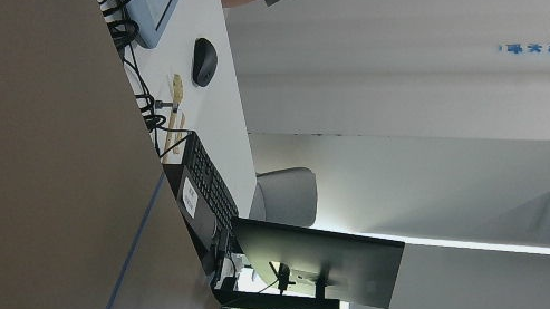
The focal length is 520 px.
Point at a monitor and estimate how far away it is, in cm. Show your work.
Pixel: (348, 268)
Endpoints: (243, 253), (397, 275)
Span in pixels = √((397 - 243)² + (275 - 253)²) = 156 px
Actual span ≈ 31.6 cm
Depth = focal length · actual span / span in pixels = 520 · 31.6 / 156 = 105.3 cm
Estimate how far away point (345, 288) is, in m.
1.187
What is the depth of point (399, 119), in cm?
225.5
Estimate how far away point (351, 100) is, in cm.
235.4
